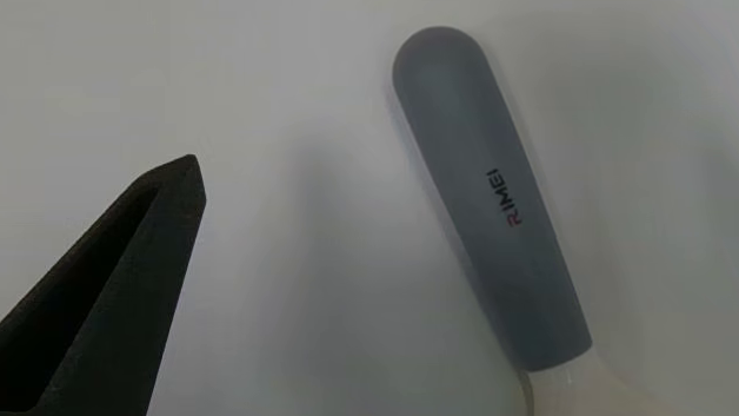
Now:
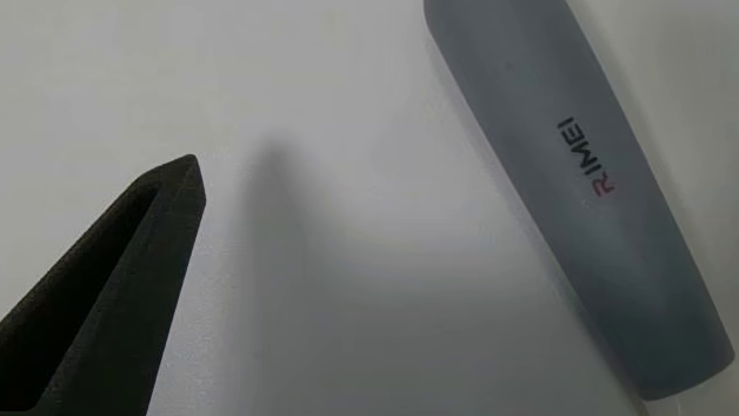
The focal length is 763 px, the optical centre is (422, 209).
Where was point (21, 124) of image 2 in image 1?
[15, 115]
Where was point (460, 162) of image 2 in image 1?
[389, 178]
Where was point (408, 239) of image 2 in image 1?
[344, 237]
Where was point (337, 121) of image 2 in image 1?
[291, 137]
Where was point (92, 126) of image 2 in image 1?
[79, 123]
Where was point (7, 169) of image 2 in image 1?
[0, 153]
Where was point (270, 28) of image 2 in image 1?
[239, 54]
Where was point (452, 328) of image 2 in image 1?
[375, 309]
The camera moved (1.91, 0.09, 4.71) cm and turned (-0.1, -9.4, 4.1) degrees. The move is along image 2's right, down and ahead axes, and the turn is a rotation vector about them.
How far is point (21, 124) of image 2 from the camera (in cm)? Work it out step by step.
Same point in image 1: (15, 115)
Lens distortion: small
Without the rotation = (15, 115) rotated by (0.1, 9.4, -4.1) degrees = (159, 143)
Disparity in x = 159 - 21 = 138 px
Pixels from centre = 159 - 422 = -263 px
Depth = (focal length · move right - pixels from centre · move ahead) / disparity = (763 · 1.91 - (-263) · 4.71) / 138 = (1457.33 - (-1238.73)) / 138 = 2696.06 / 138 = 19.5 cm
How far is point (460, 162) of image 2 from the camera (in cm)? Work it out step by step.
Same point in image 1: (389, 178)
Lens distortion: small
Without the rotation = (389, 178) rotated by (0.1, 9.4, -4.1) degrees = (512, 174)
Disparity in x = 512 - 460 = 52 px
Pixels from centre = 512 - 422 = 90 px
Depth = (focal length · move right - pixels from centre · move ahead) / disparity = (763 · 1.91 - 90 · 4.71) / 52 = (1457.33 - 423.9) / 52 = 1033.43 / 52 = 19.9 cm
